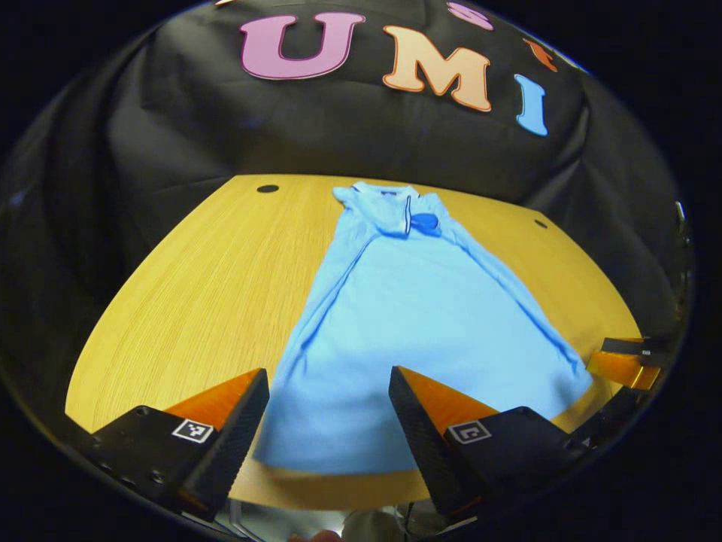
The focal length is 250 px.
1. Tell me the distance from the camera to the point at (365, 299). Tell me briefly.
I'd say 26.2 cm.
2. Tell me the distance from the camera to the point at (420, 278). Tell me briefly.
I'd say 30.0 cm.
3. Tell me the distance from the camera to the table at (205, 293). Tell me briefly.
I'd say 23.9 cm.
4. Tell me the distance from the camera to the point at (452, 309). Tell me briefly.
I'd say 26.5 cm.
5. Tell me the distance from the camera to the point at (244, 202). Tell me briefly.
I'd say 43.1 cm.
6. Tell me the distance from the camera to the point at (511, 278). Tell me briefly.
I'd say 30.5 cm.
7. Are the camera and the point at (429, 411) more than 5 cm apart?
Yep
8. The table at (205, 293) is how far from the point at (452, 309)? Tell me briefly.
roughly 29.1 cm
